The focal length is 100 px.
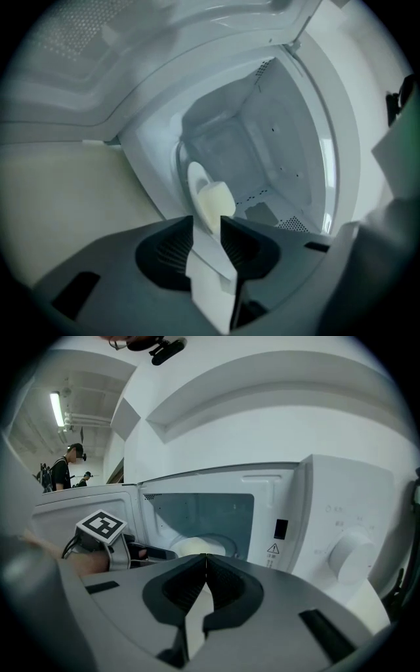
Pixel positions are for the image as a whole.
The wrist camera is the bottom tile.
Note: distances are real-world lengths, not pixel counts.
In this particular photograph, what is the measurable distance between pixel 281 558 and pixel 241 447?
0.397m

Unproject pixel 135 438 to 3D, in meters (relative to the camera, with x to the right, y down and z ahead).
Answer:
(-0.488, -0.434, 0.489)

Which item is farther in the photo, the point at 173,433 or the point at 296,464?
the point at 173,433

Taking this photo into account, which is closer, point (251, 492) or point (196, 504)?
point (251, 492)

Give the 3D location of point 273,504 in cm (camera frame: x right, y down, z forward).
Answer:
(6.3, 0.0, 8.9)

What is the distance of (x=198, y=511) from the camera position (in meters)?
0.457

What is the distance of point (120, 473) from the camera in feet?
4.462

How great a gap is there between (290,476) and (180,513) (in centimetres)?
37.9

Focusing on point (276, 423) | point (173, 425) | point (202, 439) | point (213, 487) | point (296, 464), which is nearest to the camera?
point (296, 464)

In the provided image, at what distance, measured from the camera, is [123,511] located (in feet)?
0.675

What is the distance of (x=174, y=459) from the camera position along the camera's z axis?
0.563 meters

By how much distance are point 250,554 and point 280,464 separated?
10.5cm

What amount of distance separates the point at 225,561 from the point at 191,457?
1.705 feet

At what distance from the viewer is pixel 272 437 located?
11.37 inches

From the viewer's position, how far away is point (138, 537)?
9.28 inches

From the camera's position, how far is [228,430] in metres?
0.368

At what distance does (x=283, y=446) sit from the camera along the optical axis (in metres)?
0.276
